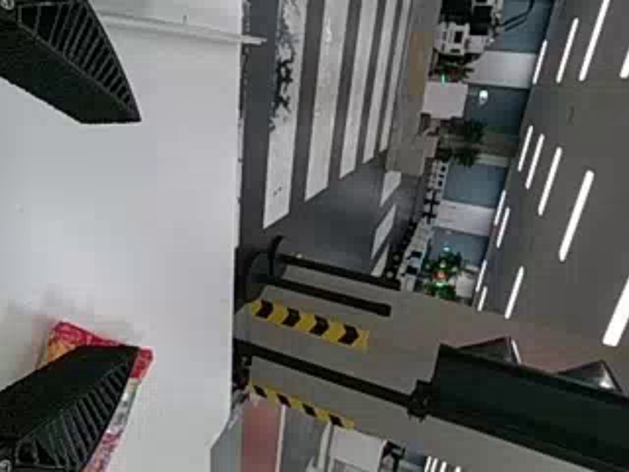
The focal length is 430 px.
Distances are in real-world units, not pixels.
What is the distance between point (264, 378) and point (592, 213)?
4.57m

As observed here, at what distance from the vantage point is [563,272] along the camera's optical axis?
5.88m

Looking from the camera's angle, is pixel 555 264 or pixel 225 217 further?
pixel 555 264

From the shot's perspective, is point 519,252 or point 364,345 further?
point 519,252

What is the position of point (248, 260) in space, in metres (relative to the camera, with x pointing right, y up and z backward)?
(-0.415, -0.154, -2.650)

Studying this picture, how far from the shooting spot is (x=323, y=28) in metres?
2.95

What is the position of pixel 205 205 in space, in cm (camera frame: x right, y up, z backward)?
(-16.4, 4.6, -63.1)

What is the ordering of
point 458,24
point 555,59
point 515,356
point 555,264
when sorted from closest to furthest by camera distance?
1. point 515,356
2. point 555,264
3. point 458,24
4. point 555,59

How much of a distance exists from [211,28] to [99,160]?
25.0cm

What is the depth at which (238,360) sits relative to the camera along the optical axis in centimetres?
273.1

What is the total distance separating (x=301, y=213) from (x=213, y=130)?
9.237 feet

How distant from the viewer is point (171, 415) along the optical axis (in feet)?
2.21

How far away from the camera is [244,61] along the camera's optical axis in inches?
81.39

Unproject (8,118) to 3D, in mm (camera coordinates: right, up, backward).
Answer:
(-250, 96, -332)

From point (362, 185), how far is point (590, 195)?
9.549 feet

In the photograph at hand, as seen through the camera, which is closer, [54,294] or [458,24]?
[54,294]

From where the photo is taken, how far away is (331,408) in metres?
2.80

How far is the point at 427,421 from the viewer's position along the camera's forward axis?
2596 millimetres

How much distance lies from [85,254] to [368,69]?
14.184 feet

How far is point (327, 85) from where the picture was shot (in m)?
3.30

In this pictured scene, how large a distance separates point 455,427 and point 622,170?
3742 mm

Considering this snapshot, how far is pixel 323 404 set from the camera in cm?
281.4

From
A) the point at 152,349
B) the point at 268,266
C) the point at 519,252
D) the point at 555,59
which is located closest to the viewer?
the point at 152,349
